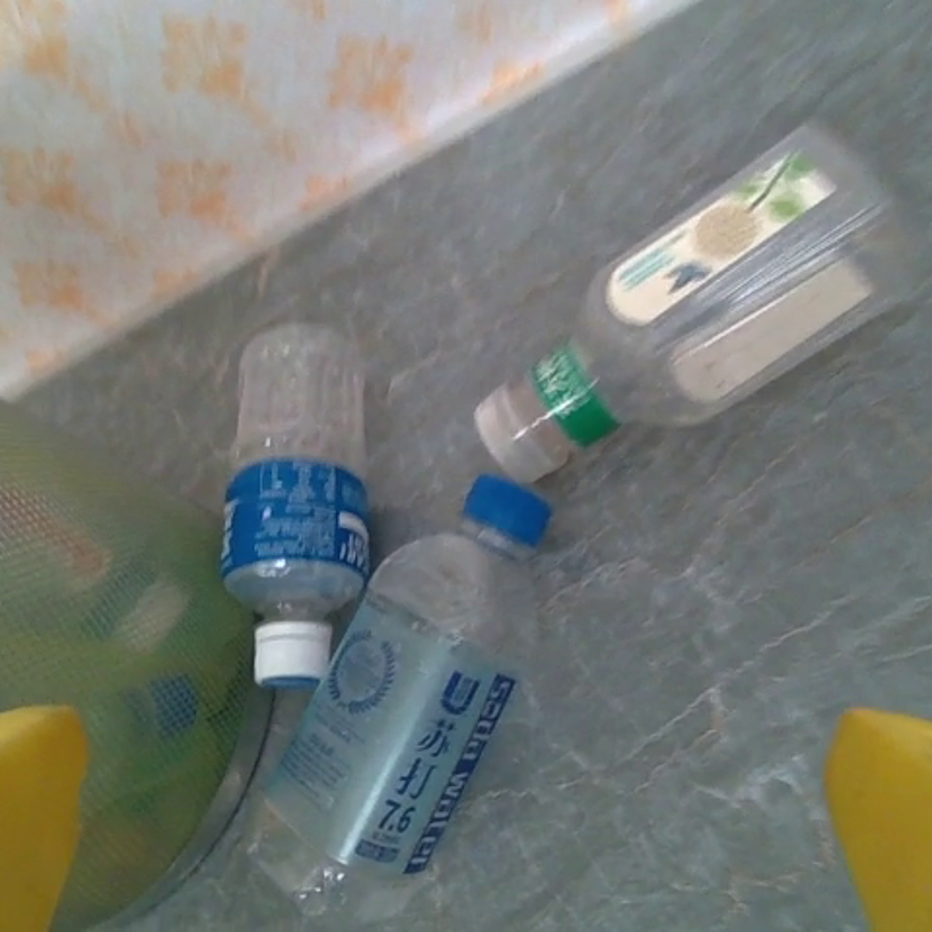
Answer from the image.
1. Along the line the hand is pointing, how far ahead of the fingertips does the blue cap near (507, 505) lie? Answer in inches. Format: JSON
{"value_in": 6.9}
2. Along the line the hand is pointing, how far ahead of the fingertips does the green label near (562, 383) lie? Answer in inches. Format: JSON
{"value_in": 8.1}
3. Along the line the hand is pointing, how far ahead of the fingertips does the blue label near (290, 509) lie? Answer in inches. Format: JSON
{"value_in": 8.0}
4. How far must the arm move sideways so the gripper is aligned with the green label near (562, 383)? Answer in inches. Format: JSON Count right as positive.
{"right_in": 1.6}
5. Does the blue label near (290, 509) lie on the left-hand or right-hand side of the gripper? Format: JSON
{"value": "left"}
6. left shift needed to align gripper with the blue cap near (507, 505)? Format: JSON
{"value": false}
